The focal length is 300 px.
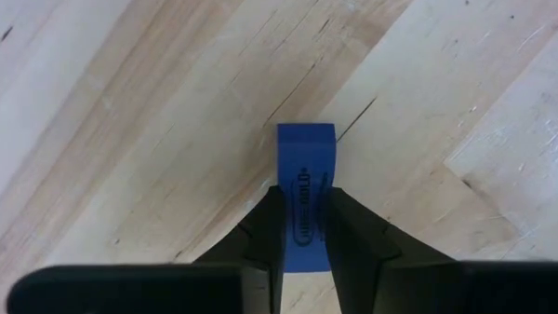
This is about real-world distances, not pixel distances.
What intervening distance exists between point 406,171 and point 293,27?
0.062 meters

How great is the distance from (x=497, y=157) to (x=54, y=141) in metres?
0.149

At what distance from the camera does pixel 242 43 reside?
9.6 centimetres

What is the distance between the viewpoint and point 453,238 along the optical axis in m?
0.109

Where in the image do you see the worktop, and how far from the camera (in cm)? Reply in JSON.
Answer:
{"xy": [126, 125], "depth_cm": 9.8}

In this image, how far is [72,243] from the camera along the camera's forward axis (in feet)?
0.337

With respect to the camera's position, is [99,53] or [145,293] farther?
[99,53]

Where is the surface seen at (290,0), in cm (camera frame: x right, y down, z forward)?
(0.4, -4.9, 9.4)

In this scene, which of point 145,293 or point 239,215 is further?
point 239,215

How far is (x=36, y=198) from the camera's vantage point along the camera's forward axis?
0.100 metres

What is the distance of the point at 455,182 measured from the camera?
0.348 feet

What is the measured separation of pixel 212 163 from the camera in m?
0.101

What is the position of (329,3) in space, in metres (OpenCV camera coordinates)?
(0.016, -0.049, 0.095)

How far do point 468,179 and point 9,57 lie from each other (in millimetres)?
156

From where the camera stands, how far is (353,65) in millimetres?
98

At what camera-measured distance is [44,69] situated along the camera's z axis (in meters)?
0.094

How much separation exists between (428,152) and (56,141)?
0.405 feet
